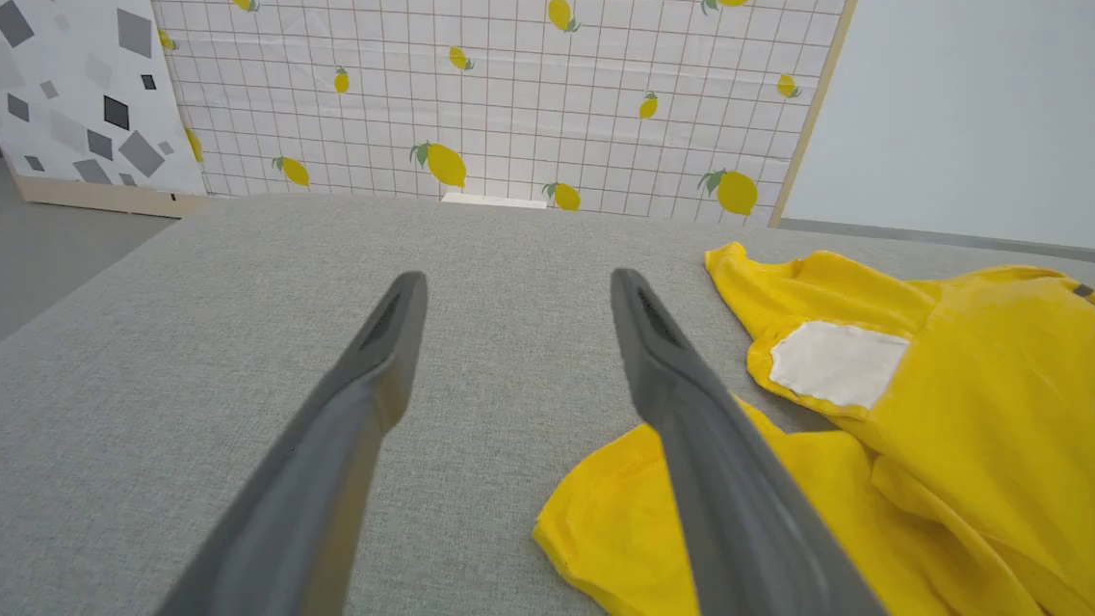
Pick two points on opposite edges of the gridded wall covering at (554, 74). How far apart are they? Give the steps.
Real size: about 122.2 cm
Opposite edges: (167, 53), (816, 89)
Apparent size = sqrt((816 - 167)^2 + (89 - 53)^2) = 650 px
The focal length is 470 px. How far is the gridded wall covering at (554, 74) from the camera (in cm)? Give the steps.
Depth = focal length * real size / apparent size = 470 * 122.2 / 650 = 88.4 cm
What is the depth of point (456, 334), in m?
0.28
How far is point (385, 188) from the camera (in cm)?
100.9
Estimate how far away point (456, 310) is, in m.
0.30
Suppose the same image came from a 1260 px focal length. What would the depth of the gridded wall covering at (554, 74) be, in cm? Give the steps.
Depth = focal length * real size / apparent size = 1260 * 122.2 / 650 = 236.9 cm
